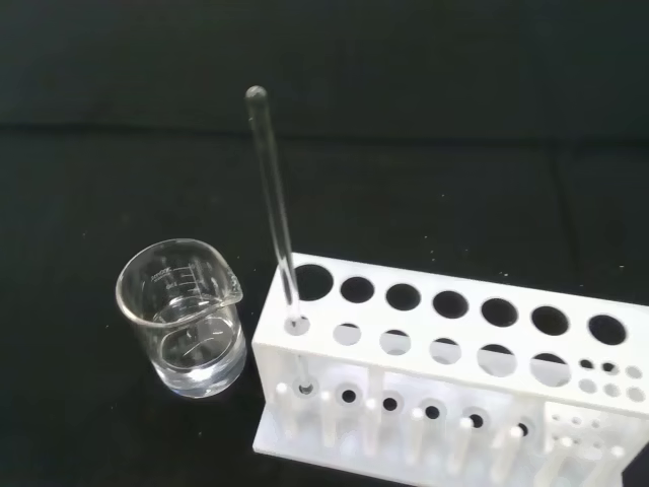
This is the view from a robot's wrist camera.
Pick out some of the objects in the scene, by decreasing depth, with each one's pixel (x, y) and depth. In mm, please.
glass beaker: [179, 296]; 442 mm
white test tube rack: [406, 376]; 433 mm
glass stirring rod: [256, 96]; 249 mm

